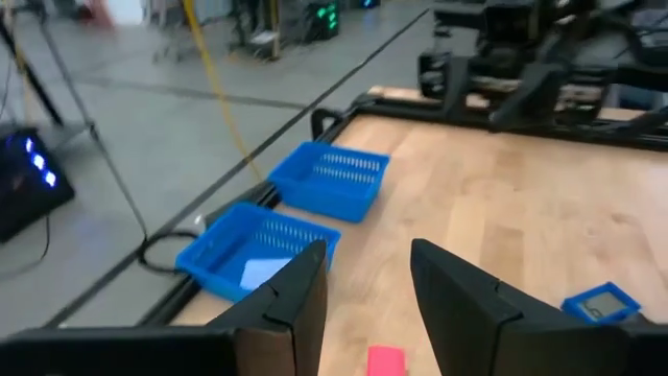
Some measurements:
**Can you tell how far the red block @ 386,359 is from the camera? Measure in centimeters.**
28.5 cm

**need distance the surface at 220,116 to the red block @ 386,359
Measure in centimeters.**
294.4 cm

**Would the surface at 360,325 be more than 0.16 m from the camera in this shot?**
yes

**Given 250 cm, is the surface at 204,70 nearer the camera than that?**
no

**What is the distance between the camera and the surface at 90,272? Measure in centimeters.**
156.6 cm

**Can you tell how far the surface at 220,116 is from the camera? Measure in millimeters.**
2920 mm

